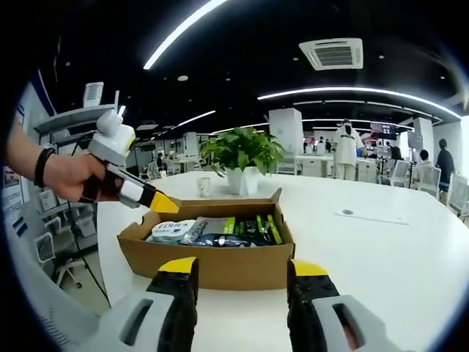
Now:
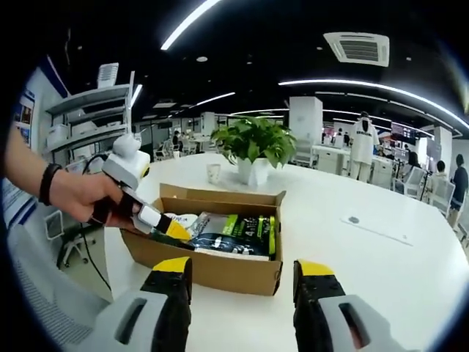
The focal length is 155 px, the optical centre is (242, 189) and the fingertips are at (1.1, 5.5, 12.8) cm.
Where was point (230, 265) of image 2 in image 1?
[240, 258]
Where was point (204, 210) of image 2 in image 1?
[201, 215]
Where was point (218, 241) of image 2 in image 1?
[221, 240]
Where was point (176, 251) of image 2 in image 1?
[181, 249]
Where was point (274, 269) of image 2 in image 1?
[287, 253]
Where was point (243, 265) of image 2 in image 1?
[254, 255]
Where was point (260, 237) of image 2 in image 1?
[262, 232]
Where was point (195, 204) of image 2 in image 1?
[191, 211]
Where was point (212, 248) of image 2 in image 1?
[217, 245]
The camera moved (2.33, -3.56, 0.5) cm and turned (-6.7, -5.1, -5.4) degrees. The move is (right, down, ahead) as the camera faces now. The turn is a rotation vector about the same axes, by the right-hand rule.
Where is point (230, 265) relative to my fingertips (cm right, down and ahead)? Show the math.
Same point in image 1: (240, 258)
Lens distortion: too large to triangulate
Estimated depth ≈ 18.8 cm
Right of the camera ≈ -1.6 cm
Down from the camera ≈ 10.1 cm
From the fingertips = (right, down, depth) - fingertips = (-1.6, 10.1, 18.8) - (1.1, 5.5, 12.8) = (-2.7, 4.6, 6.0) cm
Between the fingers? no
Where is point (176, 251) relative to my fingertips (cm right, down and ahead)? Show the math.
Same point in image 1: (181, 249)
Lens distortion: noticeable, but triangulation still works here
Corrected for the turn = (181, 249) rotated by (6.7, 5.1, 5.4) degrees = (194, 223)
Disparity in y = 223 - 251 = -28 px
Pixels from centre = 223 - 189 = 34 px
Depth = (focal length × move down - pixels from centre × move ahead) / disparity = (155 × (-3.56) - 34 × 0.5) / (-28) = (-551.8 - 17) / (-28) = -568.8 / (-28) = 20.3 cm
Right of the camera ≈ -9.7 cm
Down from the camera ≈ 9.2 cm
From the fingertips = (right, down, depth) - fingertips = (-9.7, 9.2, 20.3) - (1.1, 5.5, 12.8) = (-10.8, 3.7, 7.5) cm
Between the fingers? no
